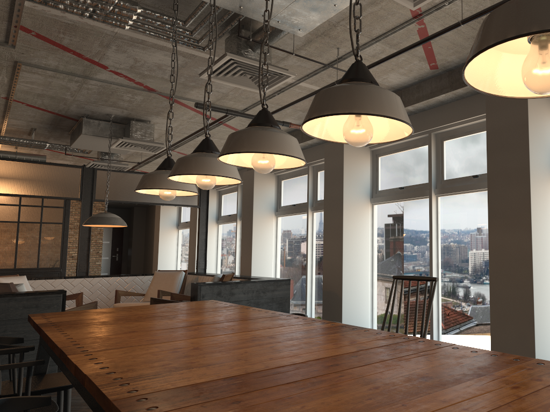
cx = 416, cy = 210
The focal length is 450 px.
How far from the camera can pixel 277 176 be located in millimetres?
8333

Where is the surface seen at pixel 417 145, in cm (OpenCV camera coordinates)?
(1, -84, 575)

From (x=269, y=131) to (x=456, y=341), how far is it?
12.8ft

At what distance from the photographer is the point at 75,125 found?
660cm

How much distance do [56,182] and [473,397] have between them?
29.7 ft

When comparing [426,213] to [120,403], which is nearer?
[120,403]

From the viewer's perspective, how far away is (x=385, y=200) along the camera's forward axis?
6.06 metres

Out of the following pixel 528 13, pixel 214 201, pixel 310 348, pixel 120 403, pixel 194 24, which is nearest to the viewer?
pixel 528 13

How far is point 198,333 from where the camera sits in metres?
2.10

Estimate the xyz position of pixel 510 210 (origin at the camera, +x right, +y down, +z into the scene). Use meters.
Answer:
(0.85, 0.00, 4.04)

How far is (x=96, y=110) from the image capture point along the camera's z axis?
236 inches

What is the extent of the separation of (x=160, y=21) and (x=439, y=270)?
3.65 meters

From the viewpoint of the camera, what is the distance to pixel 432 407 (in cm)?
107

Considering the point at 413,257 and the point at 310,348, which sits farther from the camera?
the point at 413,257

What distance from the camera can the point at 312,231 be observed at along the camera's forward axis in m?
7.37

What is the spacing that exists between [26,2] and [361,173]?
3.69 m

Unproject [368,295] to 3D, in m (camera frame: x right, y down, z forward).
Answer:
(-0.66, 1.16, 6.07)

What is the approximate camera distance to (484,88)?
111 cm

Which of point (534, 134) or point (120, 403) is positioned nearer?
point (120, 403)

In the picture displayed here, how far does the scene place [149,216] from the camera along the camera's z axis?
45.5ft

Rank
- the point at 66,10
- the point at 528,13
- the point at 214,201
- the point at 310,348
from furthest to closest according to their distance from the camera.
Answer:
1. the point at 214,201
2. the point at 66,10
3. the point at 310,348
4. the point at 528,13

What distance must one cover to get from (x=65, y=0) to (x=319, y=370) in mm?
3287

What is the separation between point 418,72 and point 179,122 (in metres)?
3.93
